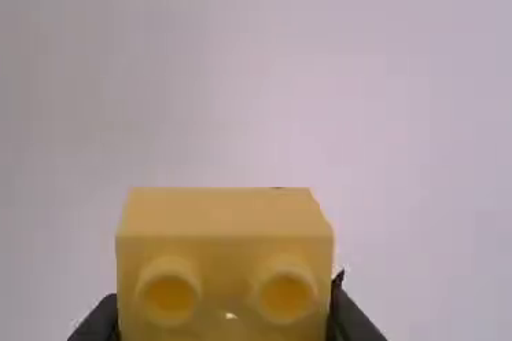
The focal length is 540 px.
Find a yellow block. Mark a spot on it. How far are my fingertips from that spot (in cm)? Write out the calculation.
Where the fingertips would meet: pixel (224, 321), depth ≈ 9.5 cm
Yellow block: pixel (225, 321), depth ≈ 8.2 cm
Ahead = object depth - fingertip depth = 8.2 - 9.5 = -1.3 cm
Right of the fingertips ≈ 0.0 cm
Down from the fingertips ≈ -0.5 cm
Distance = √(ahead² + right² + down²) = √((-1.3)² + 0.0² + (-0.5)²) = 1.4 cm
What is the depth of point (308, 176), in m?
0.232
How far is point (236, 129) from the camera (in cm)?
22.6
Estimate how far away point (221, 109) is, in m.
0.224
